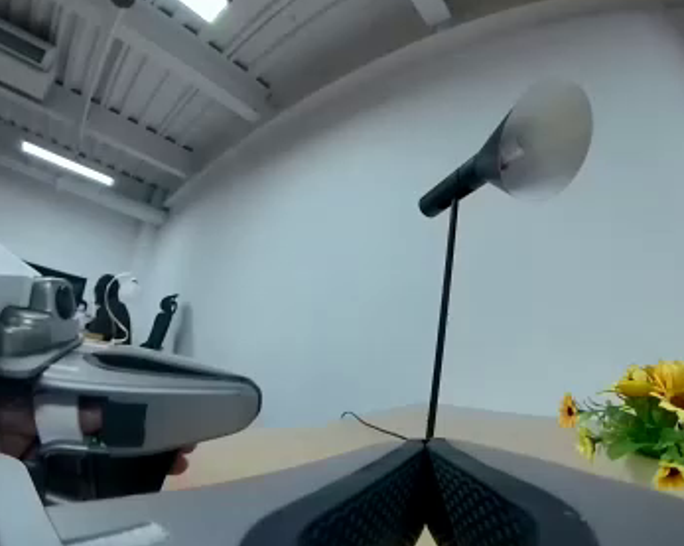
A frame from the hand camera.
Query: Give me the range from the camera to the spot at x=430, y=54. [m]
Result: That's 1.526m.
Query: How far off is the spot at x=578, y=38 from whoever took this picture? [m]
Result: Around 0.923m.
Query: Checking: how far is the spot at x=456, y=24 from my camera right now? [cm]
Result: Around 133.5cm.
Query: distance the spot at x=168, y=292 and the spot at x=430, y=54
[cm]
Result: Straight line: 339.7cm.
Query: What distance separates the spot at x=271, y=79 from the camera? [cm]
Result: Estimated at 259.3cm.
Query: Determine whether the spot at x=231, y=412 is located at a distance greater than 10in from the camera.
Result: No
